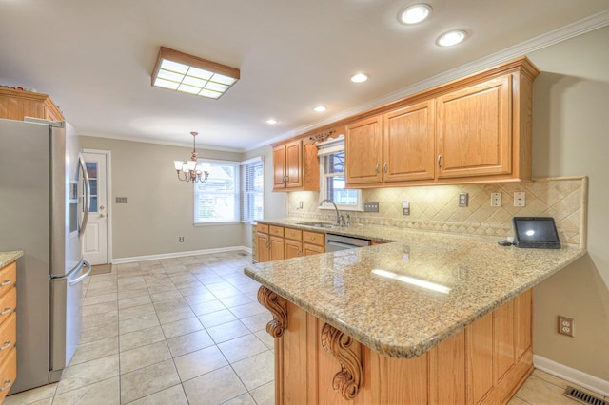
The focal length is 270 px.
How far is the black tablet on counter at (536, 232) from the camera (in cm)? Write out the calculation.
Edge pixels: (514, 232), (558, 233)
Actual span ≈ 30.6 cm
Span in the image = √((558 - 514)² + (233 - 232)²) = 44 px
Distance = focal length × actual span / span in the image = 270 × 30.6 / 44 = 187.8 cm
